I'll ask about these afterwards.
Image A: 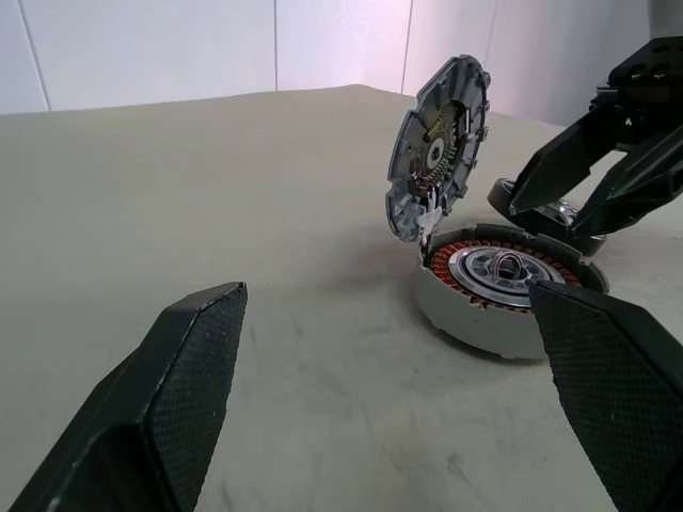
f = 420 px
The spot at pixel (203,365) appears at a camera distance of 0.075 metres.
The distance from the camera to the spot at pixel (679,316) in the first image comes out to 0.237 metres.
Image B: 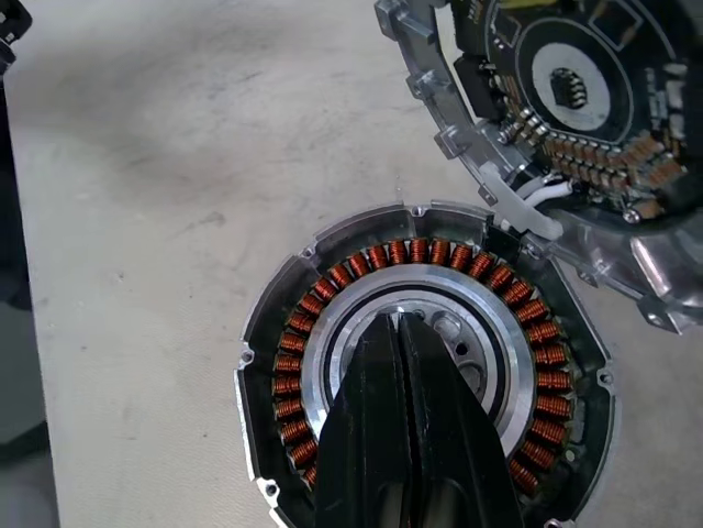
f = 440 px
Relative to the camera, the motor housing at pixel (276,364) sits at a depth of 0.106 metres.
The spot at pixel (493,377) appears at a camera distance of 0.104 metres.
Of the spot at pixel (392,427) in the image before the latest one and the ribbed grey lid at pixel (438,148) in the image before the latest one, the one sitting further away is the ribbed grey lid at pixel (438,148) in the image before the latest one.
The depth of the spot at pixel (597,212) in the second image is 0.084 metres.
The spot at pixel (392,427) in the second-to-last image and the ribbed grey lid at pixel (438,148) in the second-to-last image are 0.129 metres apart.
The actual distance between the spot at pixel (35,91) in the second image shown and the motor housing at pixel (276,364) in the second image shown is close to 0.260 metres.
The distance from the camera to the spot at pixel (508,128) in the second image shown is 0.091 metres.
